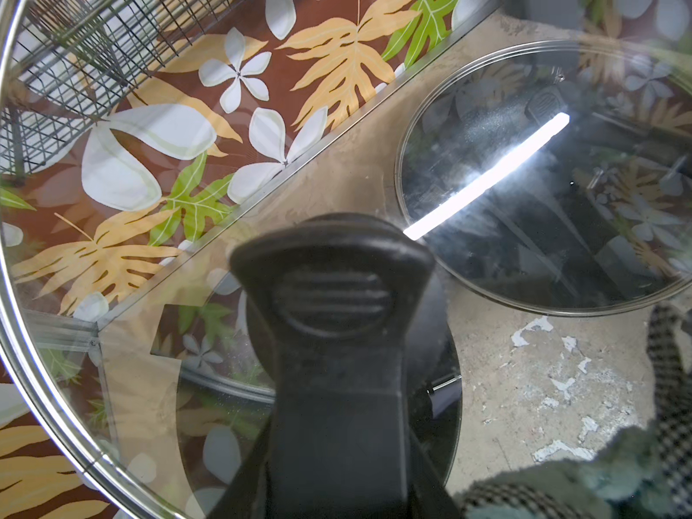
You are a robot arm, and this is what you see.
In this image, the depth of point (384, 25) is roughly forty-six centimetres.
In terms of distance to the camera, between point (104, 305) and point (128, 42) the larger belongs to point (104, 305).
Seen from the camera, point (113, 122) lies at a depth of thirty-four centimetres.
